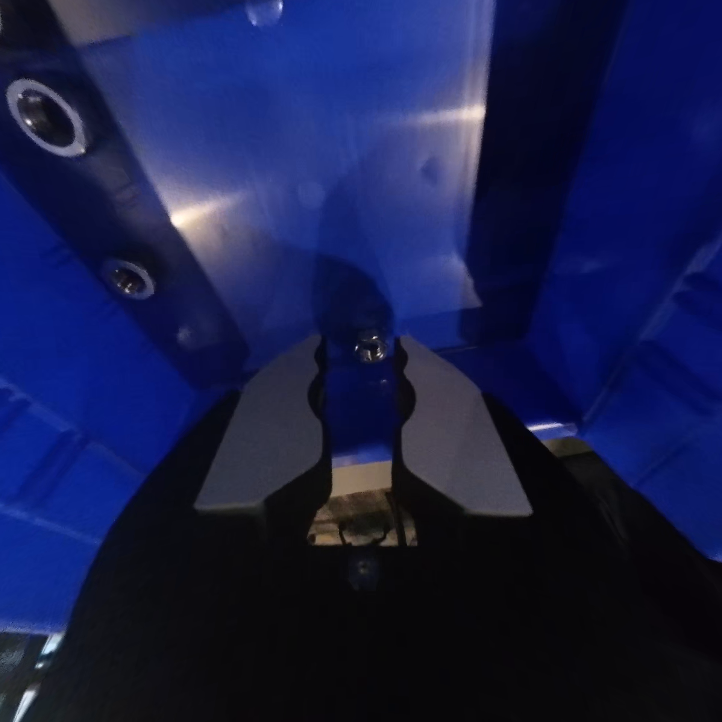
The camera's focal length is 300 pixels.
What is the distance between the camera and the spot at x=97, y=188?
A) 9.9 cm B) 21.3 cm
A
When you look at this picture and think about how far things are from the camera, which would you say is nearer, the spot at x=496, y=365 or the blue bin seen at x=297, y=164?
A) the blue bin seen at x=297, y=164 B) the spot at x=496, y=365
A
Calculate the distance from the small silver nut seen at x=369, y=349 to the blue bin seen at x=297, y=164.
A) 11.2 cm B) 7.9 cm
B
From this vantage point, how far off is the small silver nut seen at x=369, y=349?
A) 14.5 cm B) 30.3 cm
A
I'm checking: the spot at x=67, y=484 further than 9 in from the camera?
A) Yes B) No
B
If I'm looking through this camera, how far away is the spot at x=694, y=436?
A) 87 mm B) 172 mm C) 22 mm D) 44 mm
A
